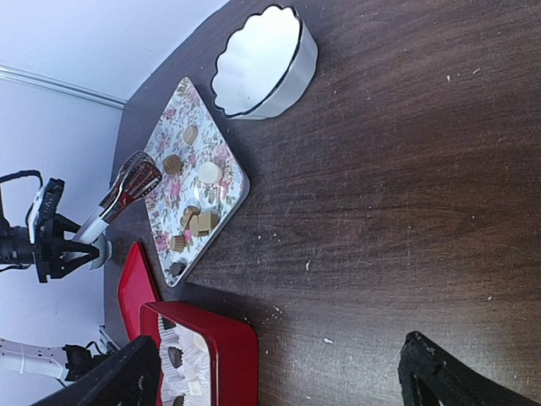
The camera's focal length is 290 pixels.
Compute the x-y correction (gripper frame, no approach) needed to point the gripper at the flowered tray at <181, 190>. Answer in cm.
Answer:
Go 14.3 cm left and 6.5 cm down.
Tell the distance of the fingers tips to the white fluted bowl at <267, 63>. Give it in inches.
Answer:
12.4 in, roughly.
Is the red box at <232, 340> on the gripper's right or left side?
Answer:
For the red box at <232, 340>, it's left.
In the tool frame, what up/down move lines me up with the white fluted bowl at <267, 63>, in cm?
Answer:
You'd move 11.2 cm up.
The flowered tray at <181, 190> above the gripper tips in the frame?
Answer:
Yes.
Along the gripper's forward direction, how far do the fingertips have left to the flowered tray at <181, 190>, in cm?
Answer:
Estimated 32.6 cm.
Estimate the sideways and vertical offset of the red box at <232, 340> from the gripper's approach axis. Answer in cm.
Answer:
Move 4.3 cm left and 13.7 cm down.
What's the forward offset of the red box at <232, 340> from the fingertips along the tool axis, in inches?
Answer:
Still 4.5 in.
